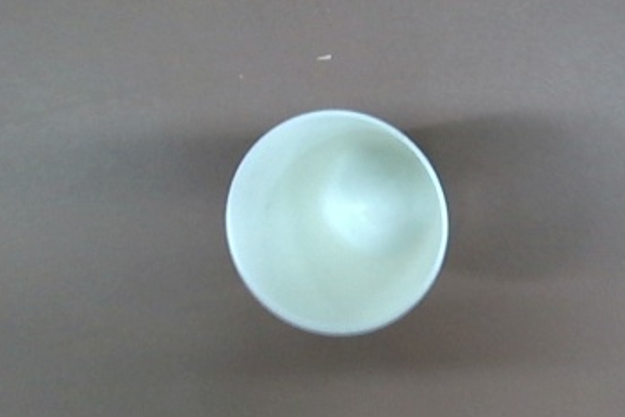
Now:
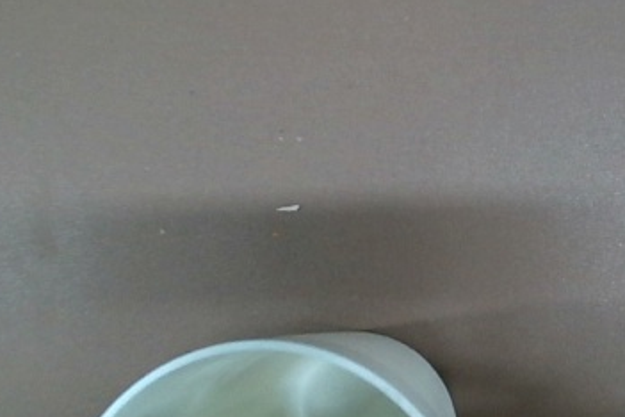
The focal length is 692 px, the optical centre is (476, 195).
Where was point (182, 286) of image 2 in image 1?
[257, 112]
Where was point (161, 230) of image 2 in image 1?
[240, 76]
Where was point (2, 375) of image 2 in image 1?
[144, 175]
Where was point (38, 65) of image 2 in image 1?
out of view
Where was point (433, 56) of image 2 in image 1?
out of view
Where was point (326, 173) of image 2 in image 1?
[348, 33]
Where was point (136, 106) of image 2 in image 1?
out of view
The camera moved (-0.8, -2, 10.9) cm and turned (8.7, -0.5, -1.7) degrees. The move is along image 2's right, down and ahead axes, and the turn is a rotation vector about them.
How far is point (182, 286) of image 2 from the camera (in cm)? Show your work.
In image 1: (257, 112)
Lens distortion: small
With the camera's turn undone = (257, 112) rotated by (-8.7, 0.5, 1.7) degrees = (266, 211)
Parallax in x = 266 - 182 = 84 px
Pixels from centre = 266 - 476 = -210 px
Depth = (focal length * move right - pixels from centre * move ahead) / parallax = (692 * (-0.8) - (-210) * 10.9) / 84 = (-553.6 - (-2289)) / 84 = 1735.4 / 84 = 20.7 cm
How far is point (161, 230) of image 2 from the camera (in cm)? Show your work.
In image 1: (240, 76)
Lens distortion: small
With the camera's turn undone = (240, 76) rotated by (-8.7, 0.5, 1.7) degrees = (252, 176)
Parallax in x = 252 - 161 = 91 px
Pixels from centre = 252 - 476 = -224 px
Depth = (focal length * move right - pixels from centre * move ahead) / parallax = (692 * (-0.8) - (-224) * 10.9) / 91 = (-553.6 - (-2441.6)) / 91 = 1888 / 91 = 20.7 cm
